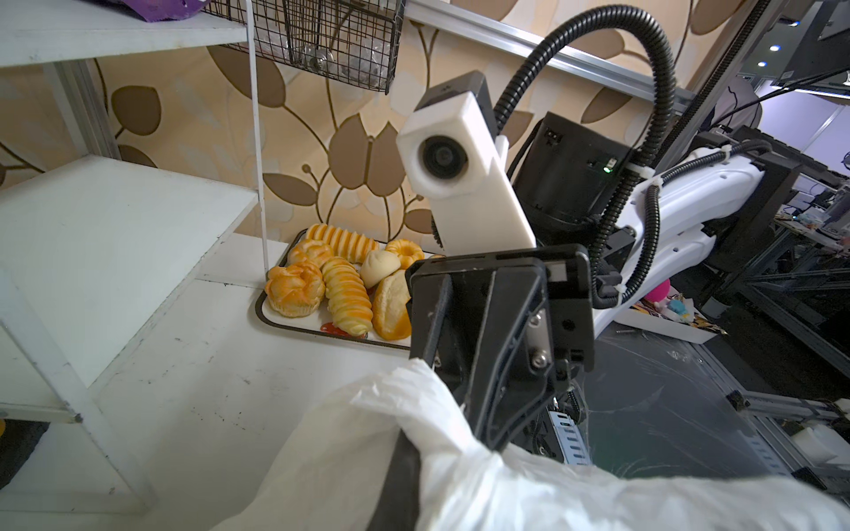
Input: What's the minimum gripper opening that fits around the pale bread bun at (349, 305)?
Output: Best guess: 5.9 centimetres.
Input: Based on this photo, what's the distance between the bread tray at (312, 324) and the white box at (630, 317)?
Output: Close to 66.3 centimetres.
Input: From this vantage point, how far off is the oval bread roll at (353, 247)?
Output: I'd say 57.4 centimetres.
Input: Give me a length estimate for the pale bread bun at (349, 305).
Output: I'd say 14.0 centimetres.
